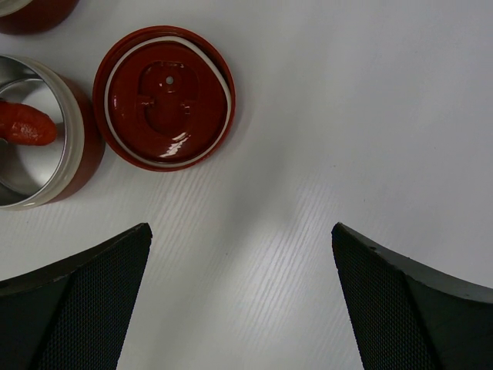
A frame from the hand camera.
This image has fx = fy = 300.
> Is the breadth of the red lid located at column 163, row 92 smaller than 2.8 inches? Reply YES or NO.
NO
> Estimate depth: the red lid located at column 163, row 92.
25.1 centimetres
